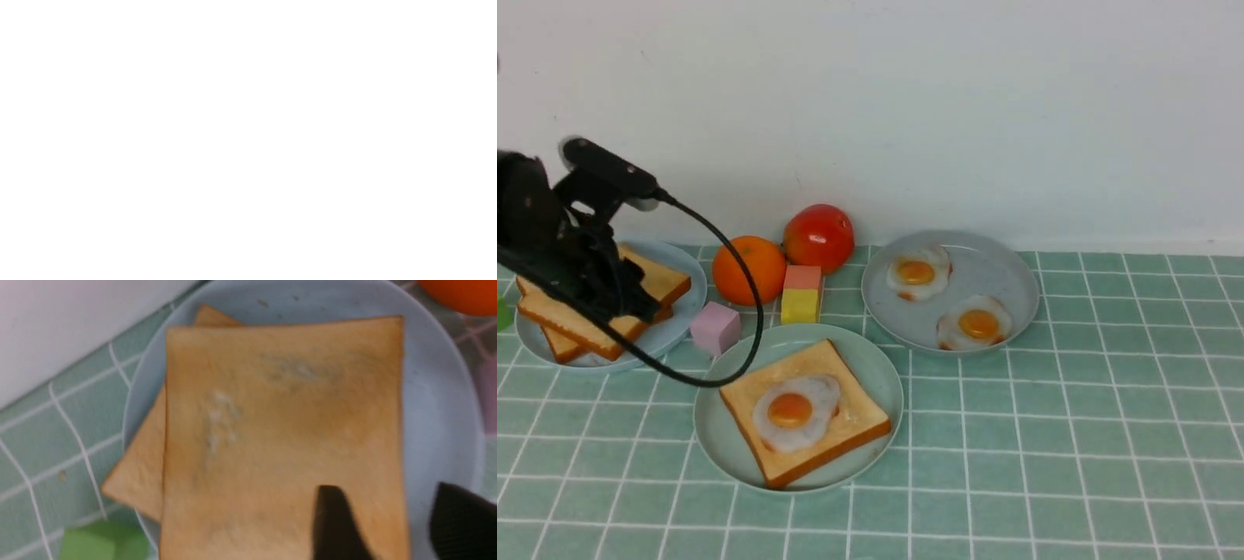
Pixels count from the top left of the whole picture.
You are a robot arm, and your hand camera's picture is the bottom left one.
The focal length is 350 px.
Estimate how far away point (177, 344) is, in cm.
18.6
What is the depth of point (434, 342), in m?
0.182
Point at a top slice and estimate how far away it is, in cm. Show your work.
Location: (272, 416)
Edges: (166, 438), (401, 438)
Size in the image = 401 − 166 = 235 px
Real size ≈ 11.3 cm
Distance from the camera = focal length × real size / size in the image = 350 × 11.3 / 235 = 16.8 cm
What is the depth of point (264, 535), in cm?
16.7
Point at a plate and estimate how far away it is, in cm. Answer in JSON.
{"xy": [438, 396], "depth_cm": 18.3}
